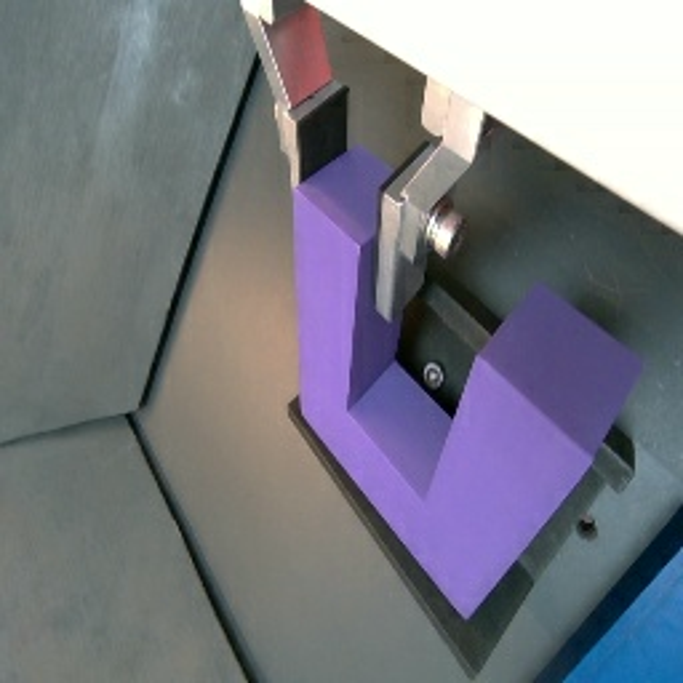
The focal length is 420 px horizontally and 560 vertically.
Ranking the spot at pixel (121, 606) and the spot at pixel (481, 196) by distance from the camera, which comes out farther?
The spot at pixel (121, 606).
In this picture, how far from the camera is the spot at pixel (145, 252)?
30.9 cm.
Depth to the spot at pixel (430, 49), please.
7.4 cm.
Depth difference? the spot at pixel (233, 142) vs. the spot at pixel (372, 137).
6.6 cm.
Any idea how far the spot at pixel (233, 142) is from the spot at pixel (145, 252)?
9.0 cm.
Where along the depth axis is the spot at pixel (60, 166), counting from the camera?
29.0 cm.
